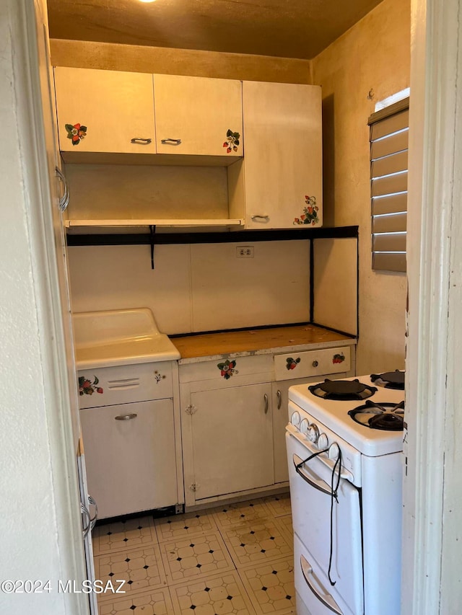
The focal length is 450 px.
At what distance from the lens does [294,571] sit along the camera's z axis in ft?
5.47

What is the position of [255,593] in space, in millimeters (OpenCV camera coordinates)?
(101, 1165, 1840)

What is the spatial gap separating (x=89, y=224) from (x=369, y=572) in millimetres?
1775

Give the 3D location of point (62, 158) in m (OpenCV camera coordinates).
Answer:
(-0.85, -0.75, 2.28)

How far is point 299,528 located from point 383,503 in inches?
19.2

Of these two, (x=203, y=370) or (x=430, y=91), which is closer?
(x=430, y=91)

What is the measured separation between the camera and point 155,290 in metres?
2.63

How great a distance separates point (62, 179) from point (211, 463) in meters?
1.74

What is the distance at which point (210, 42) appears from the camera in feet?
7.98

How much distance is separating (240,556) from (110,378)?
1.01 meters

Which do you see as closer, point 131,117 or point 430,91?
point 430,91

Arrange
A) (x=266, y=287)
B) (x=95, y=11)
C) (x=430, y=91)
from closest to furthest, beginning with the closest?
(x=430, y=91)
(x=95, y=11)
(x=266, y=287)

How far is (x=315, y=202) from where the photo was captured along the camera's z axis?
2.51m

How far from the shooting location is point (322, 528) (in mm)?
1400

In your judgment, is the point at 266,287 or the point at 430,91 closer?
the point at 430,91

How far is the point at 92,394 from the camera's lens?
7.00 ft

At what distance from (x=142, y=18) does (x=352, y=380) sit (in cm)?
189

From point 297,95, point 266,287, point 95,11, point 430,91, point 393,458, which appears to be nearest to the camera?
point 430,91

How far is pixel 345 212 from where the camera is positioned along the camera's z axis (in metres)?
2.53

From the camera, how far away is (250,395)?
237 centimetres

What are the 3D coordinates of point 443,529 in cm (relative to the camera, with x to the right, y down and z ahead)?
(46, 48, 99)

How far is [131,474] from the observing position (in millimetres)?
2223

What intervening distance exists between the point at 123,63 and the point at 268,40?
2.59 feet
